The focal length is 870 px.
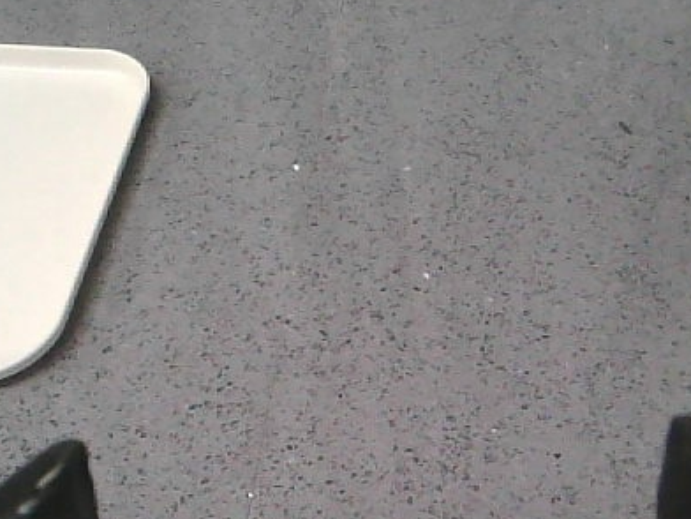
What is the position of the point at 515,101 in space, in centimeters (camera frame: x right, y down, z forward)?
(9.6, -8.9, 48.9)

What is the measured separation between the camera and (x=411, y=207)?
1.436ft

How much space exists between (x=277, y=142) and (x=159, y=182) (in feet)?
0.219

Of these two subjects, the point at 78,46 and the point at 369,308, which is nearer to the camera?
the point at 369,308

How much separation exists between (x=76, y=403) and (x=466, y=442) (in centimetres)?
16.3

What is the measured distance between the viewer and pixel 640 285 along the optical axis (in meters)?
0.402

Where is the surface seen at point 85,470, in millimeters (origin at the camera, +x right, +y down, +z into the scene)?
(-33, 27, 113)

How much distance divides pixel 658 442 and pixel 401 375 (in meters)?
0.108

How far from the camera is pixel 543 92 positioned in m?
0.495

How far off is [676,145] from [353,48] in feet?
0.639

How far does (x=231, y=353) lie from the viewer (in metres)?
0.382

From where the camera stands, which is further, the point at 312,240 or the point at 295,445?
the point at 312,240

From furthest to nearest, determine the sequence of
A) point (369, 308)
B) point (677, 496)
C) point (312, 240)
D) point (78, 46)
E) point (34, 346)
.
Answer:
point (78, 46)
point (312, 240)
point (369, 308)
point (34, 346)
point (677, 496)

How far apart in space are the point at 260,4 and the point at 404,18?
9.3cm

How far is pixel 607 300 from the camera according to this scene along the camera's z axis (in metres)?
0.397

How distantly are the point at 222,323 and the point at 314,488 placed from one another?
0.297ft

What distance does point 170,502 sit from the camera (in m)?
0.339

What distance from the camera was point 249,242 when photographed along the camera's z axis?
0.424 m

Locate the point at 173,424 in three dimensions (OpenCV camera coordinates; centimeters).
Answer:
(-7.1, 6.8, 36.0)

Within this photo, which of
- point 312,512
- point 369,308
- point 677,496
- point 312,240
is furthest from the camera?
point 312,240

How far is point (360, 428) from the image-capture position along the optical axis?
14.09 inches

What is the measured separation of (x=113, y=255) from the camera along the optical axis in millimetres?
420

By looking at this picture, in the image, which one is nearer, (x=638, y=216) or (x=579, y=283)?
(x=579, y=283)
